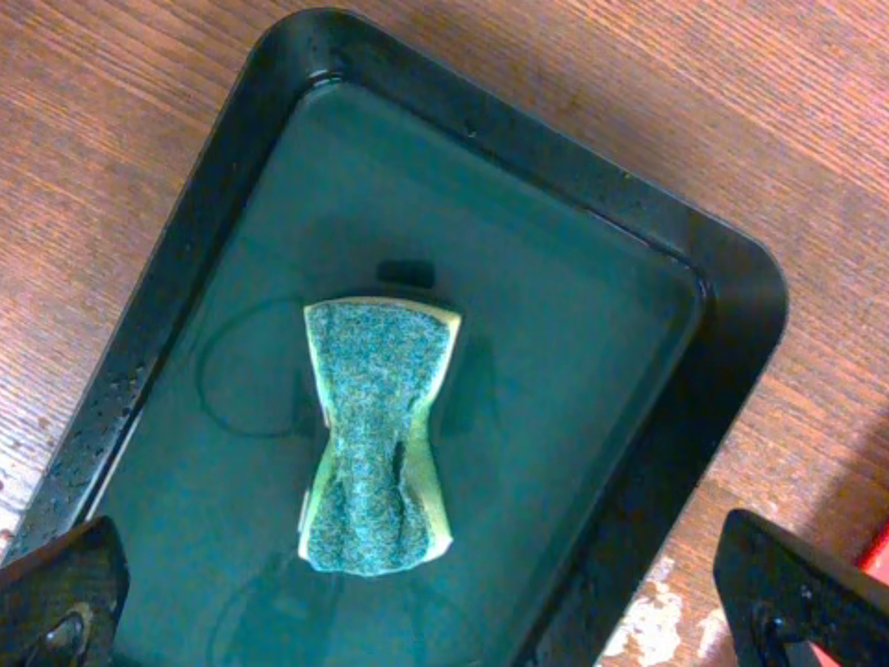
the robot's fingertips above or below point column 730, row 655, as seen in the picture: above
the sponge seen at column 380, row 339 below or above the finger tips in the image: above
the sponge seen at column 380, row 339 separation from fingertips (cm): 11.0
